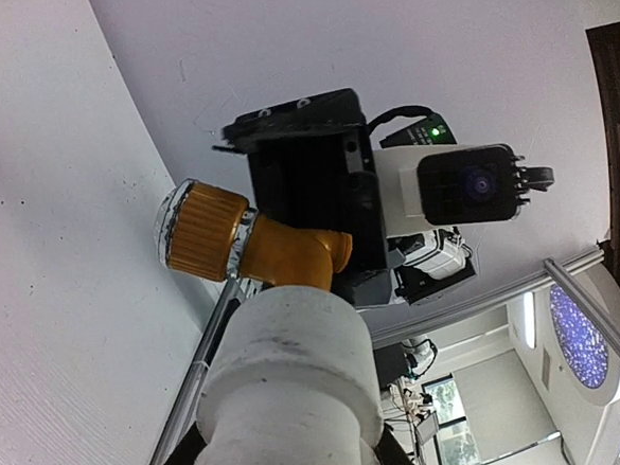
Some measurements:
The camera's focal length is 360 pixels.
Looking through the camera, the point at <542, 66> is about 0.591 m away.
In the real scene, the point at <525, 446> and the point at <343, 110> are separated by 5.380 m, point to point.
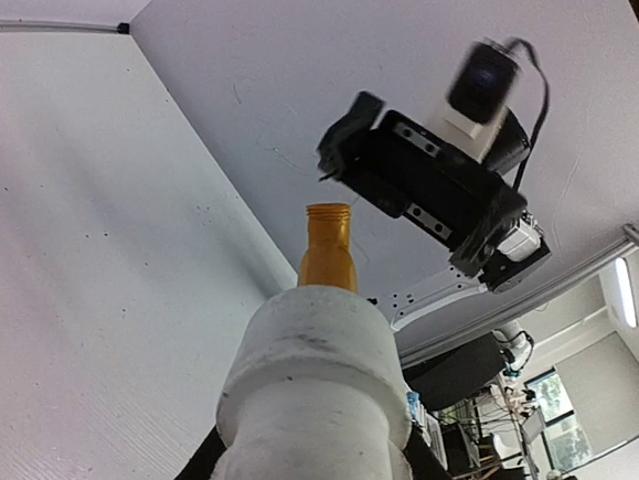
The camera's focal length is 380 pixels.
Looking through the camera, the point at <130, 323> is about 0.396 m away.
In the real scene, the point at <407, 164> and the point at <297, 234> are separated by 0.570 m, point to point.
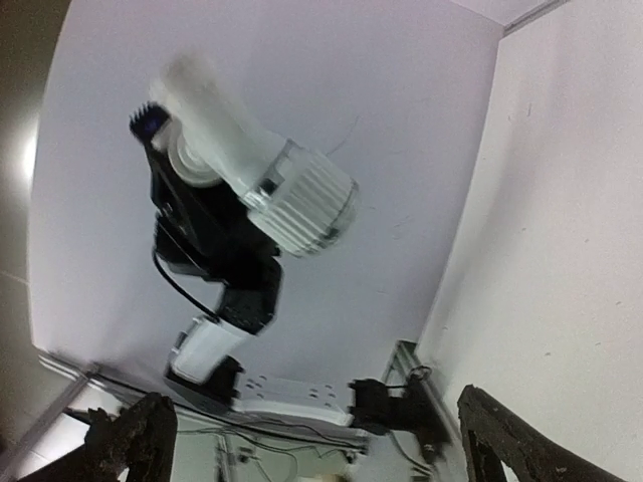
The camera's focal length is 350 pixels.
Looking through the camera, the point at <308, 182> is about 0.251 m away.
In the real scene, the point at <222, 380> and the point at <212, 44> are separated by 0.619 m, point to point.
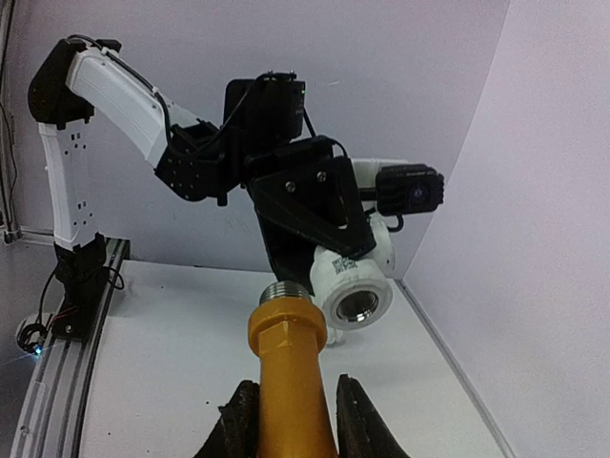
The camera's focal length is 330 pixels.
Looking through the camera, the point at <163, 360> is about 0.493 m away.
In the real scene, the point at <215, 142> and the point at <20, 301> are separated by 0.534 m, point to point.
